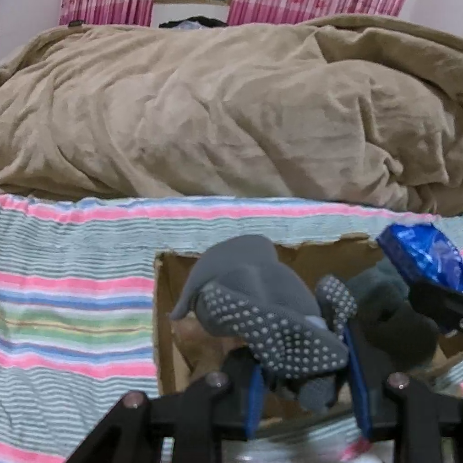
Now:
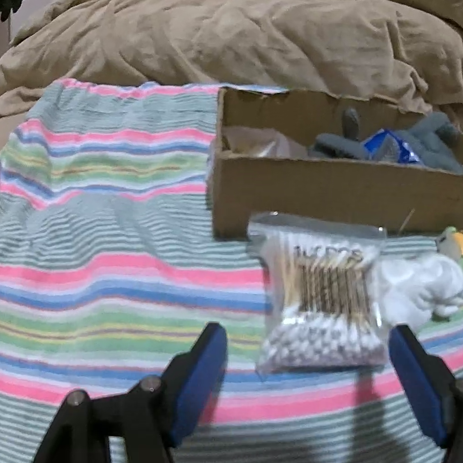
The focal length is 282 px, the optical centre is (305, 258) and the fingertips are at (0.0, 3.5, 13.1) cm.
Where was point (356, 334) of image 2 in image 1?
out of view
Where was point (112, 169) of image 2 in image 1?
[64, 326]
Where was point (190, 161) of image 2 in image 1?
[141, 321]
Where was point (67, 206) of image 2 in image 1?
[30, 373]
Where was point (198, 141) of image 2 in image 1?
[145, 294]
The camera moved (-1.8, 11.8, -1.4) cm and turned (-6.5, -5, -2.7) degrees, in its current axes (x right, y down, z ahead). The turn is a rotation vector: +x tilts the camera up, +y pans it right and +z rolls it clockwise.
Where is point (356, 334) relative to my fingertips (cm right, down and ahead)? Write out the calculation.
Same point in image 1: out of view, so can't triangulate
Depth by eye ~ 13.0 cm
Right of the camera ~ 2.5 cm
Down from the camera ~ 3.6 cm
Offset = (right, down, depth) - fingertips = (2.5, 3.6, 13.0) - (0.0, 3.5, 13.1) = (2.5, 0.1, -0.1) cm
Is that point where the fingertips would close? maybe
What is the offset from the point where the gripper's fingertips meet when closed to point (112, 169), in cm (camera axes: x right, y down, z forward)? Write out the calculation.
Same point in image 1: (64, 326)
Lens distortion: too large to triangulate
Depth by eye ~ 21.2 cm
Right of the camera ~ -18.4 cm
Down from the camera ~ -8.5 cm
Offset = (right, down, depth) - fingertips = (-18.4, -8.5, 21.2) - (0.0, 3.5, 13.1) = (-18.4, -12.0, 8.1) cm
Is that point where the fingertips would close? no
